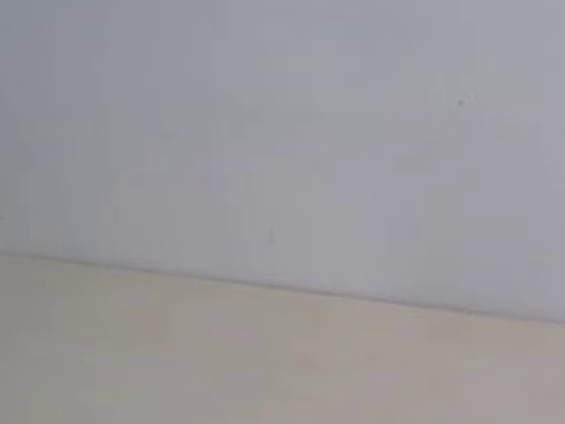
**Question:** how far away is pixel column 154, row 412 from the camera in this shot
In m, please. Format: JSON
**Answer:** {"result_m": 0.669}

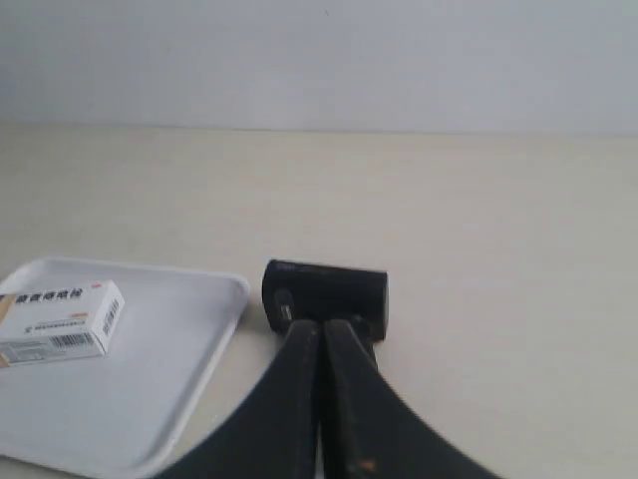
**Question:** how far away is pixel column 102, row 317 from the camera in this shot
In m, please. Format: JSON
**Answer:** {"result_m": 0.403}

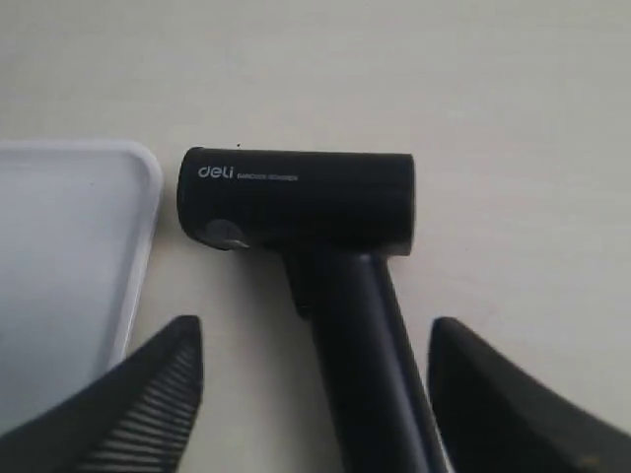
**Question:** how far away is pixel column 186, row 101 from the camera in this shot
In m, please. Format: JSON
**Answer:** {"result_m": 0.299}

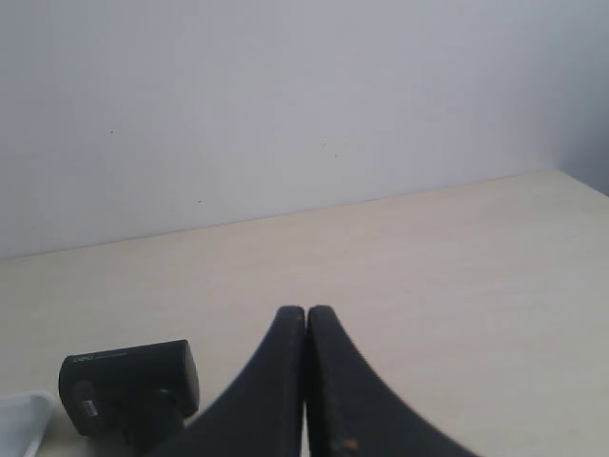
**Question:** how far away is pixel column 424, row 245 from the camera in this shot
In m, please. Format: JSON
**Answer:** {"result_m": 0.577}

